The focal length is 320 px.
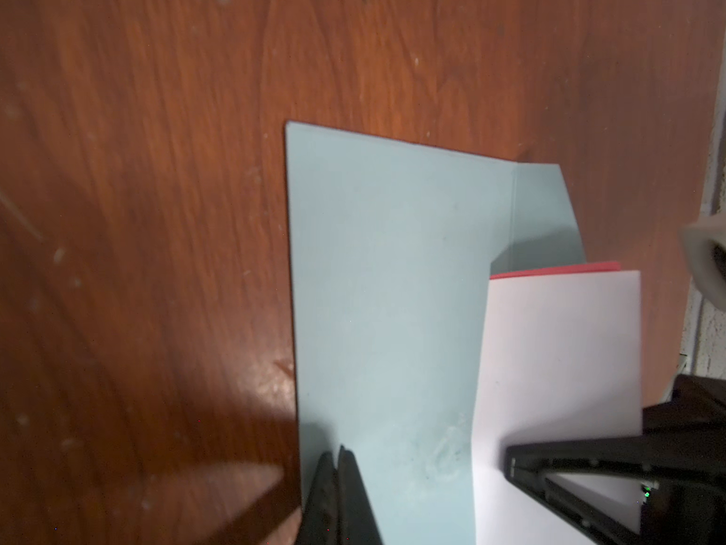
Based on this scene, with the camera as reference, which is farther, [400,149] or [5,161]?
[400,149]

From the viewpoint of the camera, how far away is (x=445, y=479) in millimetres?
132

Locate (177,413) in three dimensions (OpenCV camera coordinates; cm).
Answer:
(-4.1, 2.9, 6.6)

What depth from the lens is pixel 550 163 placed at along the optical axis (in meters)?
0.171

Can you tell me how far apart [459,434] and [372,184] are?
0.341 ft

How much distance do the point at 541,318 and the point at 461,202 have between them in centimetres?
5.8

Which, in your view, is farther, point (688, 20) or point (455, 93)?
point (688, 20)

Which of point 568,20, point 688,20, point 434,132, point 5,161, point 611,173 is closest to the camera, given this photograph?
point 5,161

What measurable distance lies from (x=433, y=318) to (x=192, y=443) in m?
0.084

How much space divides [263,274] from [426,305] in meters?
0.062

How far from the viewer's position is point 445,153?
117mm

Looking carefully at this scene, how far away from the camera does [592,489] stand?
133 millimetres

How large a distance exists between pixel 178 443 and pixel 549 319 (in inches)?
5.43

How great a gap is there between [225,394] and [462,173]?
0.106m

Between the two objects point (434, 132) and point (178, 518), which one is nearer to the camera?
point (178, 518)

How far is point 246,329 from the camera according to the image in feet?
0.246

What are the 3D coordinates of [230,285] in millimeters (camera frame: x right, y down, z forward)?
(-31, 3, 72)

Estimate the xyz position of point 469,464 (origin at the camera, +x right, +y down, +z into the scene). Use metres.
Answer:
(0.047, 0.080, 0.143)

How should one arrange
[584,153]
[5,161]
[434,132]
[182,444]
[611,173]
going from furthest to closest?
[611,173], [584,153], [434,132], [182,444], [5,161]

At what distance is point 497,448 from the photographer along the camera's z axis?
0.484 feet

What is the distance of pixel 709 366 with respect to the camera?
545mm

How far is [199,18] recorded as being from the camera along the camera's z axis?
0.064 meters

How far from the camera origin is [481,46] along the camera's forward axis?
0.125 m
